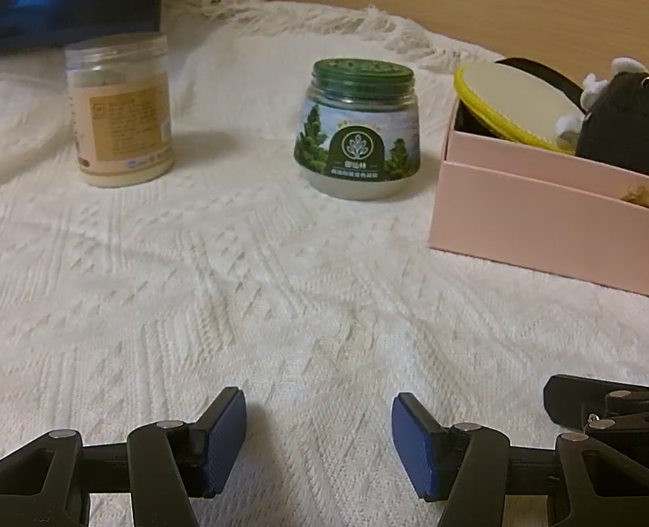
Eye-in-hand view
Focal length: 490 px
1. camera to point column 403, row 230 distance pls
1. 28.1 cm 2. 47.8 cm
1. 28.1 cm
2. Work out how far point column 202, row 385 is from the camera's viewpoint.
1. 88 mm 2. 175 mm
2. 175 mm
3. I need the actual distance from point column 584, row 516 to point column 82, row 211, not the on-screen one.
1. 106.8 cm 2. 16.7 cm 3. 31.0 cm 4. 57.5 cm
3. 31.0 cm
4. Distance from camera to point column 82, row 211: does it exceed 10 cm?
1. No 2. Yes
2. Yes
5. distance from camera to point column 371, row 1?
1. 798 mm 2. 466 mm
2. 466 mm
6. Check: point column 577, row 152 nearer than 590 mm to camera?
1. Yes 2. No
1. Yes
